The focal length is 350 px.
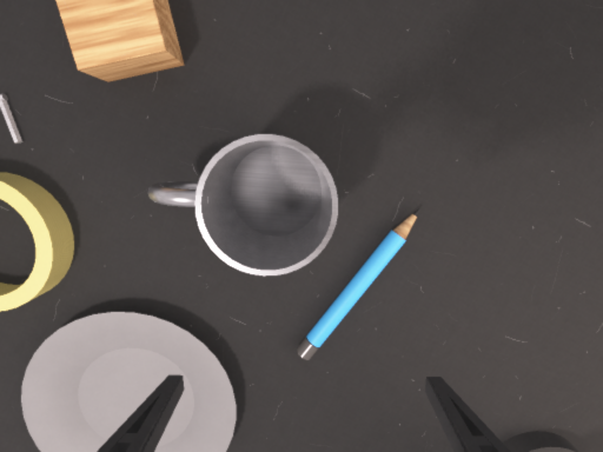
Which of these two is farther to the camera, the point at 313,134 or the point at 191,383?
the point at 191,383

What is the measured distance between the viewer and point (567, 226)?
0.268m

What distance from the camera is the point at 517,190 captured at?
0.860 feet

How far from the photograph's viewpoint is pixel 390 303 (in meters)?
0.279

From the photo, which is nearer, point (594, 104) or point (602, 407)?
point (594, 104)

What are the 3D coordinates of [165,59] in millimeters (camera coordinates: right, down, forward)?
(-87, -107, 222)

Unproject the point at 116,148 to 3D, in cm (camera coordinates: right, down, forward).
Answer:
(-13.5, -5.6, 25.2)

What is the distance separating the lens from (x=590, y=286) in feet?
0.913

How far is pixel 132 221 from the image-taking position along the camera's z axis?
0.263m

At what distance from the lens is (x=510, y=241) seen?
270mm

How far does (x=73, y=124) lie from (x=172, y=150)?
7.1 centimetres

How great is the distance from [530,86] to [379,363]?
23.9cm

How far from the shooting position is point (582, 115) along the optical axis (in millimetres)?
252

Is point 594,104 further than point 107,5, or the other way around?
point 594,104

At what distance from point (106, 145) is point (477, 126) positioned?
10.61 inches

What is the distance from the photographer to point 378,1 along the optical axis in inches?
9.26

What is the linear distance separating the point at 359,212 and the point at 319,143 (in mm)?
60
